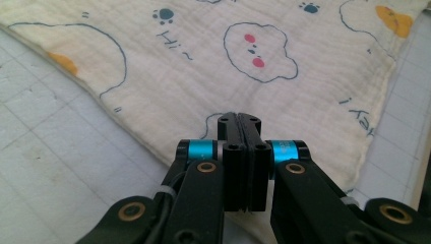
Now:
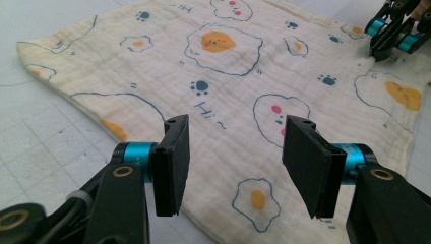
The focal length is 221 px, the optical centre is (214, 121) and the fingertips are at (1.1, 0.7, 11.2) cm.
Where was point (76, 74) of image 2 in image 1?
[14, 3]
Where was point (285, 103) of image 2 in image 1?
[260, 31]
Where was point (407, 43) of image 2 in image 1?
out of view
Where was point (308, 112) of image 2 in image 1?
[285, 41]
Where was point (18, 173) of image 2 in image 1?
out of view
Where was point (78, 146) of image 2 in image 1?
[22, 82]
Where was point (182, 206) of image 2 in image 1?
[140, 137]
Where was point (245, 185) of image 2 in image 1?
[213, 120]
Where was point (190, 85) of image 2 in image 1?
[152, 14]
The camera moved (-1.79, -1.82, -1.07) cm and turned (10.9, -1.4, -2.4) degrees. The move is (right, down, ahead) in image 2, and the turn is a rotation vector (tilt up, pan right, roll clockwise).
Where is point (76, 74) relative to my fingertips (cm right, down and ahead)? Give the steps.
Match in image 1: (14, 3)
Lens distortion: small
Without the rotation = (14, 3) rotated by (-10.9, 1.4, 2.4) degrees = (42, 47)
Disparity in x = 42 - 76 = -34 px
Pixels from centre = 42 - 214 = -172 px
Depth = (focal length * move right - pixels from centre * move ahead) / disparity = (221 * (-1.79) - (-172) * (-1.07)) / (-34) = (-395.59 - 184.04) / (-34) = -579.63 / (-34) = 17.0 cm
Right of the camera = (x - centre x) * depth / focal length = (76 - 214) * 17.0 / 221 = -10.6 cm
Down from the camera = (y - centre y) * depth / focal length = (74 - 121) * 17.0 / 221 = -3.6 cm
Offset = (right, down, depth) - fingertips = (-10.6, -3.6, 17.0) - (1.1, 0.7, 11.2) = (-11.7, -4.3, 5.8) cm
Between the fingers? no
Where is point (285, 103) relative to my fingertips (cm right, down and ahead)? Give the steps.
Match in image 1: (260, 31)
Lens distortion: small
Without the rotation = (260, 31) rotated by (-10.9, 1.4, 2.4) degrees = (266, 79)
Disparity in y = 79 - 103 = -24 px
Pixels from centre = 79 - 121 = -42 px
Depth = (focal length * move down - pixels from centre * move ahead) / disparity = (221 * (-1.82) - (-42) * (-1.07)) / (-24) = (-402.22 - 44.94) / (-24) = -447.16 / (-24) = 18.6 cm
Right of the camera = (x - centre x) * depth / focal length = (285 - 214) * 18.6 / 221 = 6.0 cm
Down from the camera = (y - centre y) * depth / focal length = (103 - 121) * 18.6 / 221 = -1.5 cm
Offset = (right, down, depth) - fingertips = (6.0, -1.5, 18.6) - (1.1, 0.7, 11.2) = (4.9, -2.2, 7.4) cm
Between the fingers? no
